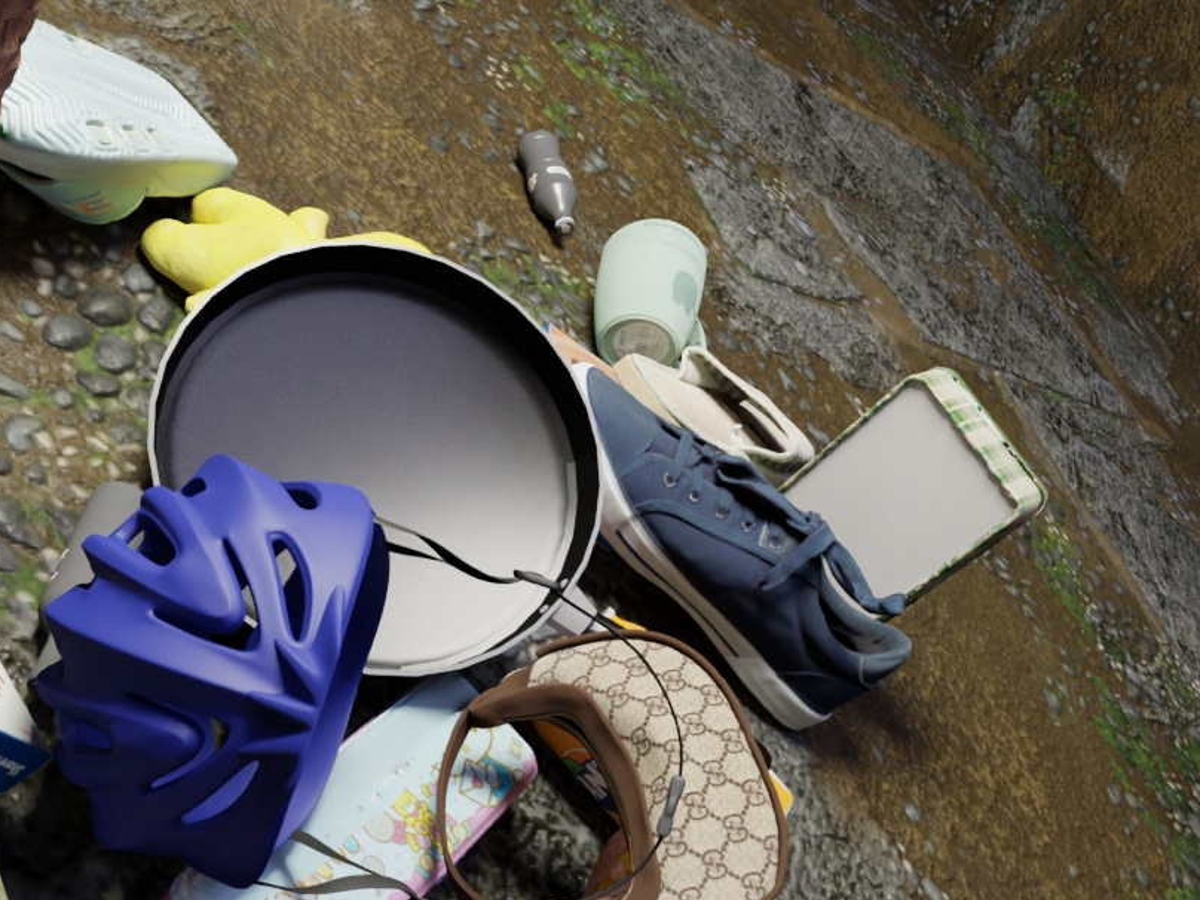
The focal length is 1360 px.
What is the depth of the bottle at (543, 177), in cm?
111.4
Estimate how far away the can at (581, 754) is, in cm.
71.6
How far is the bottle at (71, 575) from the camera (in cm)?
57.9
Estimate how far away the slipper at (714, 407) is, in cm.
98.6
